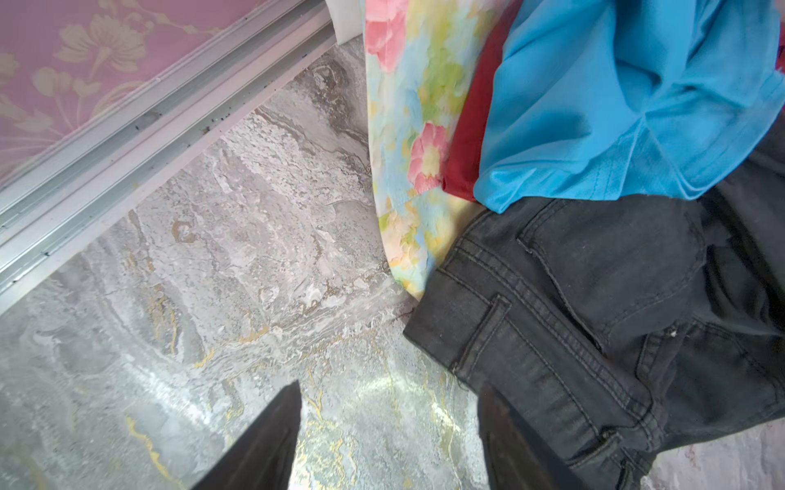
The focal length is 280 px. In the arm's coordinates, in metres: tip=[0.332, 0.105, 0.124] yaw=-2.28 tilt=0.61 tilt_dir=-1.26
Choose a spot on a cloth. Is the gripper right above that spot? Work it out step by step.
Cloth: at (639, 92)
Where the gripper would land: (333, 323)
Gap right in the image: about 0.122 m
Gap up in the image: about 0.118 m
Image right, in the arm's axes = (cos(yaw), sin(yaw)) = (cos(-2.28), sin(-2.28)) = (-0.651, -0.759)
Image up, in the arm's axes = (-sin(yaw), cos(yaw)) = (0.759, -0.651)
Move = gap right * image right + gap up * image up = 0.122 * (-0.651, -0.759) + 0.118 * (0.759, -0.651) = (0.010, -0.169) m
Goal = tip + move = (0.332, 0.105) + (0.010, -0.169) = (0.342, -0.064) m
Length of the move = sqrt(0.010^2 + (-0.169)^2) = 0.169 m
Lined up (within 0.02 m)? 0.169 >= 0.02, so no
